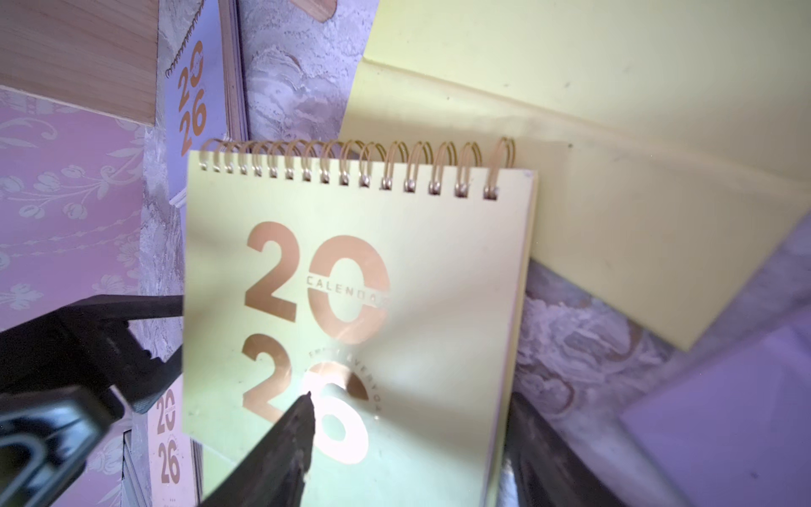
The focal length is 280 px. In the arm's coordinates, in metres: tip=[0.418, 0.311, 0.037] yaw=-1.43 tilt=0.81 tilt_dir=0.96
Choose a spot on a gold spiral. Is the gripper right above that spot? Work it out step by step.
Gold spiral: pixel (221, 157)
Spot straight below the gripper: (407, 410)
Error right in the picture ≈ -0.080 m
Error up in the picture ≈ 0.088 m
Picture right, in the arm's axes = (cos(yaw), sin(yaw)) = (cos(-1.43), sin(-1.43)) = (0.140, -0.990)
Picture up, in the arm's axes = (-sin(yaw), cos(yaw)) = (0.990, 0.140)
Move = error right × picture right + error up × picture up = -0.080 × (0.140, -0.990) + 0.088 × (0.990, 0.140) = (0.076, 0.092) m
Goal = tip + move = (0.418, 0.311) + (0.076, 0.092) = (0.494, 0.403) m
Length of the move = √(0.076² + 0.092²) = 0.119 m
Lined up (within 0.02 m)? 0.119 ≥ 0.02, so no
